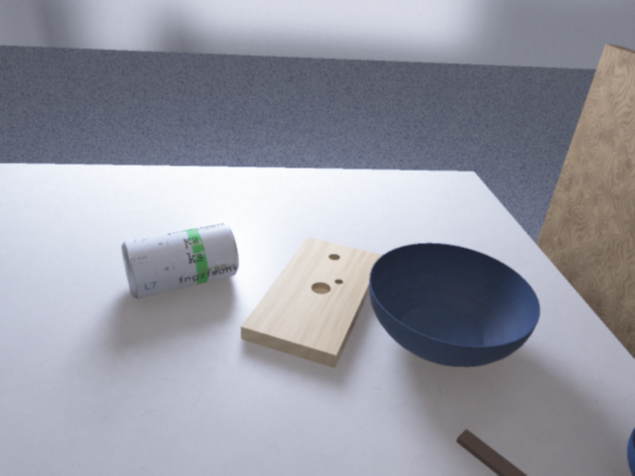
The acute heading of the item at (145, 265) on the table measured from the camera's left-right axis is 27°.
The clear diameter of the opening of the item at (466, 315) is 16.7 centimetres.
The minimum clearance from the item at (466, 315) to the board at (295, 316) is 2.4 centimetres.
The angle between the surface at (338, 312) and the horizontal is 0°.
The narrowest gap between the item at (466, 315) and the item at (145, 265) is 15.8 centimetres.
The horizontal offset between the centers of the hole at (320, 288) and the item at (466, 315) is 14.1 centimetres.
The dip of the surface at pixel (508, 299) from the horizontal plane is 61°.
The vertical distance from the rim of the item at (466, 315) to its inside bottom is 6.1 centimetres.
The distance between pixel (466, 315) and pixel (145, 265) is 35.9 centimetres.
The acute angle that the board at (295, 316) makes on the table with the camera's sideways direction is 70°.
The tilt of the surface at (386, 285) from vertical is 35°.
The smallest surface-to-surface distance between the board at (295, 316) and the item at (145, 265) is 4.6 centimetres.
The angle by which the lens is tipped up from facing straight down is 58°.
